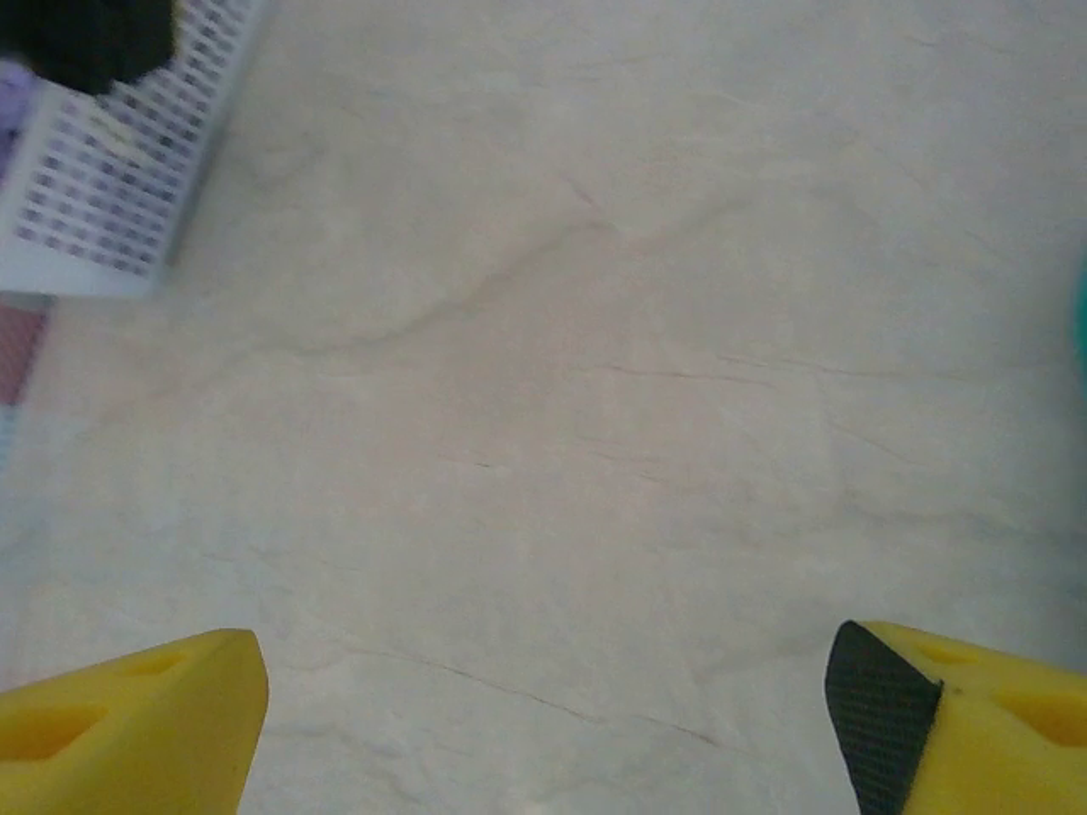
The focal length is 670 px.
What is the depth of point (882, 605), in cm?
18.1
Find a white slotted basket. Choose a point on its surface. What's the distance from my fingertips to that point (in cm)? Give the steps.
Where the fingertips would meet: at (546, 661), depth ≈ 9.3 cm
White slotted basket: at (92, 211), depth ≈ 40.1 cm
Forward = object depth - fingertip depth = 40.1 - 9.3 = 30.8 cm
Right of the fingertips ≈ -27.0 cm
Down from the fingertips ≈ -15.6 cm
Straight-line distance = sqrt(forward^2 + right^2 + down^2) = sqrt(30.8^2 + (-27.0)^2 + (-15.6)^2) = 43.8 cm
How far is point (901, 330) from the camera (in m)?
0.192
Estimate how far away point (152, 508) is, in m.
0.409
